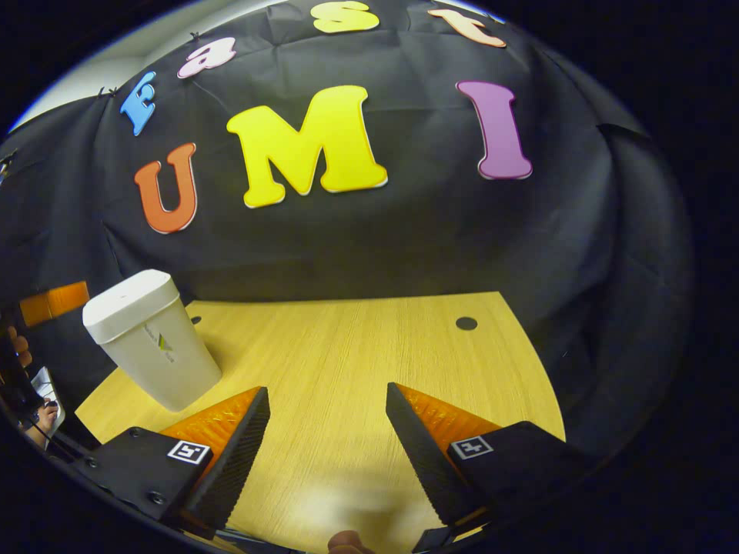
<question>Distance of the bin at pixel (164, 362) relative to the table at pixel (356, 346) (inches)? No need to be exact.</question>
<answer>approximately 15 inches</answer>
<question>Distance of the spot at (192, 266) relative to the spot at (466, 382) (inches)? No need to be exact.</question>
<answer>approximately 31 inches</answer>
<question>Distance of the spot at (436, 395) relative to the spot at (396, 348) (inches)? No need to be exact.</question>
<answer>approximately 6 inches</answer>
<question>Distance of the spot at (299, 231) relative to the spot at (526, 288) (inches)? No need to be exact.</question>
<answer>approximately 24 inches</answer>
<question>What's the camera's distance to the table at pixel (356, 346) (inches)? No need to be exact.</question>
<answer>approximately 19 inches</answer>
